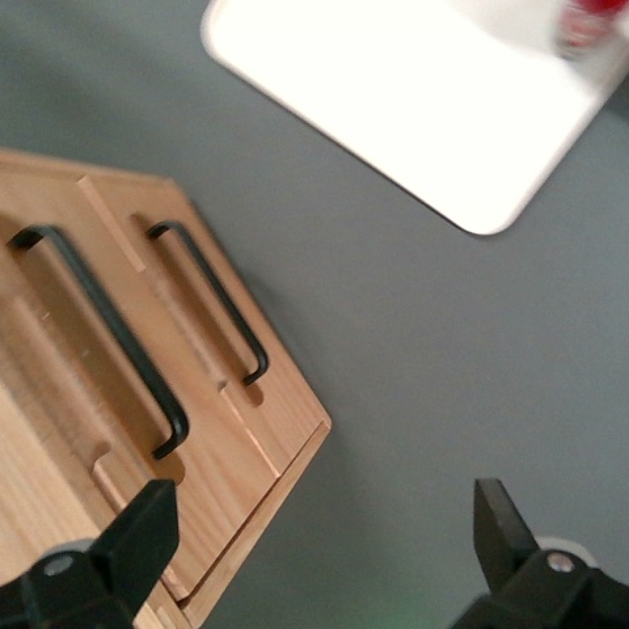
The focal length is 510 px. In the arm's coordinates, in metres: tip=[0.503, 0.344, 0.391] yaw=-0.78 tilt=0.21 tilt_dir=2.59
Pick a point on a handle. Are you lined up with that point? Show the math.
Handle: at (33, 235)
Going straight down, the gripper lands at: (422, 297)
Error right in the picture ≈ -0.232 m
Error up in the picture ≈ 0.079 m
Picture right, in the arm's axes = (cos(yaw), sin(yaw)) = (cos(-0.78), sin(-0.78)) = (0.711, -0.703)
Picture up, in the arm's axes = (-sin(yaw), cos(yaw)) = (0.703, 0.711)
Move = error right × picture right + error up × picture up = -0.232 × (0.711, -0.703) + 0.079 × (0.703, 0.711) = (-0.109, 0.219) m
New position = tip + move = (0.503, 0.344) + (-0.109, 0.219) = (0.394, 0.563) m
Length of the move = √((-0.109)² + 0.219²) = 0.245 m
Lined up (within 0.02 m)? 0.245 ≥ 0.02, so no
